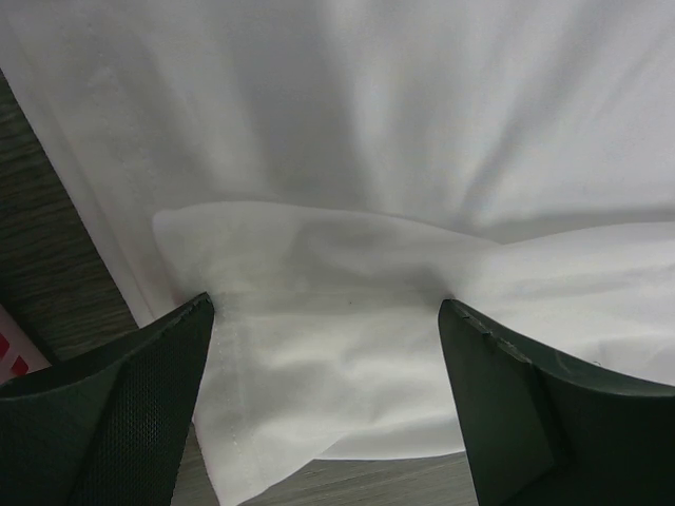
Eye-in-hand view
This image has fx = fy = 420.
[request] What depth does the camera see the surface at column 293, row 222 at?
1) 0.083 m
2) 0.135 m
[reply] 2
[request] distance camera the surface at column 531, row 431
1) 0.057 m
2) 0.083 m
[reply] 2
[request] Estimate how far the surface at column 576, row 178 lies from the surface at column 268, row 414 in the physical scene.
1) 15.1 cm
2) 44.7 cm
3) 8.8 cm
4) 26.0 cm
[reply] 1
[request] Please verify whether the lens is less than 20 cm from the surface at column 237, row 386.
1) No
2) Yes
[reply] 2
